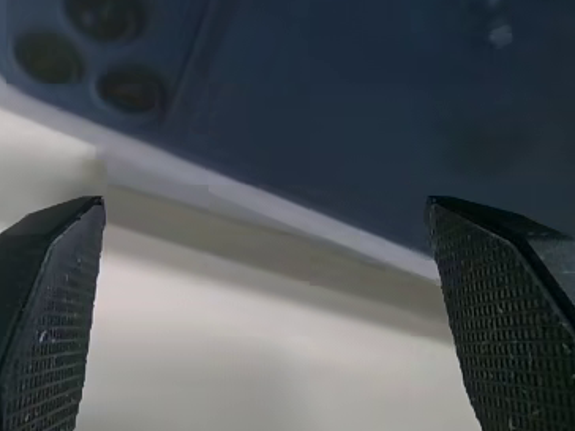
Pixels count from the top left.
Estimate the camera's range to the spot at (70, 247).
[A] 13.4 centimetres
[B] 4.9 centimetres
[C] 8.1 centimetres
C
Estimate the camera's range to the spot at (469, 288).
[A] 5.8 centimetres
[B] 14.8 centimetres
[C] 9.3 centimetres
C
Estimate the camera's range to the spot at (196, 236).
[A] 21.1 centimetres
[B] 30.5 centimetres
A
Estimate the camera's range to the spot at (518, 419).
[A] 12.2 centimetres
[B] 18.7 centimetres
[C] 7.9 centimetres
C
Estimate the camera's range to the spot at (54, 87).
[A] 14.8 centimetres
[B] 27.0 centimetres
A
